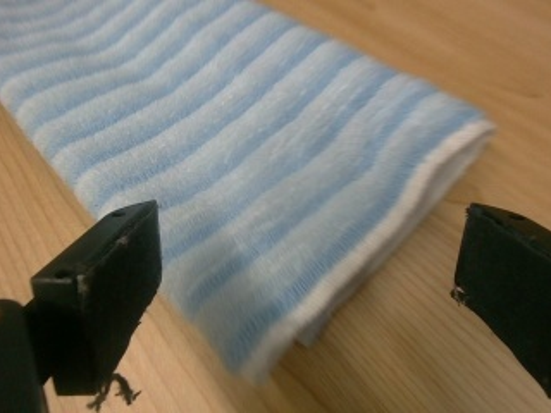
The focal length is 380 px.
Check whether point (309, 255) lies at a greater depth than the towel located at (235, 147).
No.
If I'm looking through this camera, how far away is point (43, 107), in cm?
It's 18.5 centimeters away.
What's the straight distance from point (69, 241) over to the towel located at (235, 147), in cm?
Best guess: 8.4 centimeters.
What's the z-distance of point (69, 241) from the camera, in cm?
Its depth is about 16.3 centimeters.
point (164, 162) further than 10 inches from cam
No.
